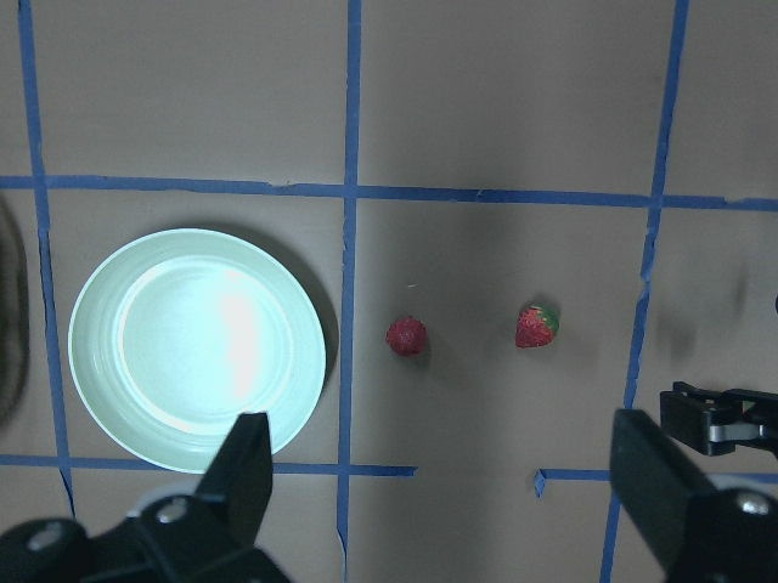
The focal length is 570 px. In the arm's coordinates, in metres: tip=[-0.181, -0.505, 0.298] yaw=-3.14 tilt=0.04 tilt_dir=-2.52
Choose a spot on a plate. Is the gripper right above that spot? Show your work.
Plate: pixel (196, 330)
Where the gripper would land: (408, 271)
Error right in the image ~ -0.170 m
Error up in the image ~ -0.044 m
Image right, in the arm's axes = (cos(yaw), sin(yaw)) = (cos(-3.14), sin(-3.14)) = (-1.000, -0.002)
Image up, in the arm's axes = (-sin(yaw), cos(yaw)) = (0.002, -1.000)
Move = error right * image right + error up * image up = -0.170 * (-1.000, -0.002) + (-0.044) * (0.002, -1.000) = (0.170, 0.044) m
Goal = tip + move = (-0.181, -0.505) + (0.170, 0.044) = (-0.011, -0.461) m
Length of the move = sqrt(0.170**2 + 0.044**2) = 0.176 m
Lined up (within 0.02 m)? 0.176 >= 0.02, so no
